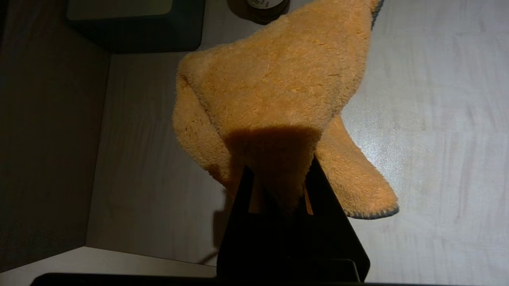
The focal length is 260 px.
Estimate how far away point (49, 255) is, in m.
0.34
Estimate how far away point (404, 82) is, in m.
0.34
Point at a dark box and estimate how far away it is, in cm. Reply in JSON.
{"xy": [135, 24], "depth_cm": 33.8}
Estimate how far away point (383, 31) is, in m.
0.36
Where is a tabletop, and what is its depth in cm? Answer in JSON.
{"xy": [437, 119], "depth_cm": 33.2}
